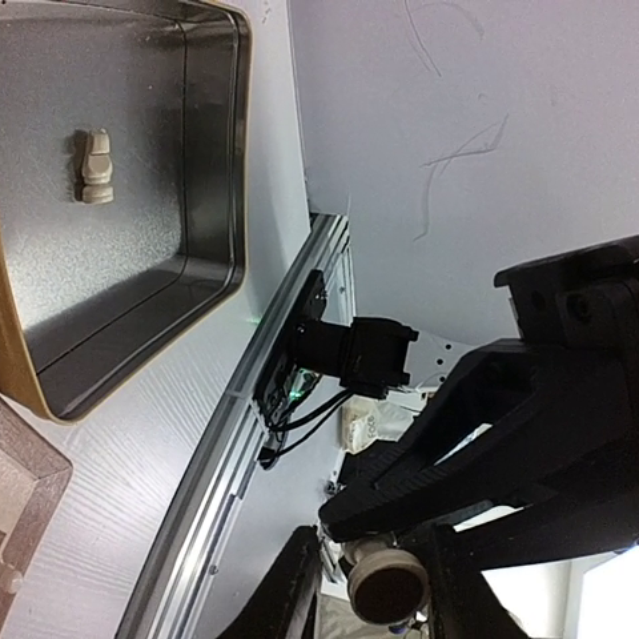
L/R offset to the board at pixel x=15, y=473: 6.6 inches left
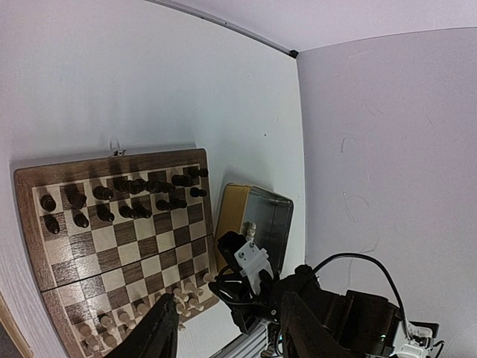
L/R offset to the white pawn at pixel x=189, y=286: 2.7 inches left
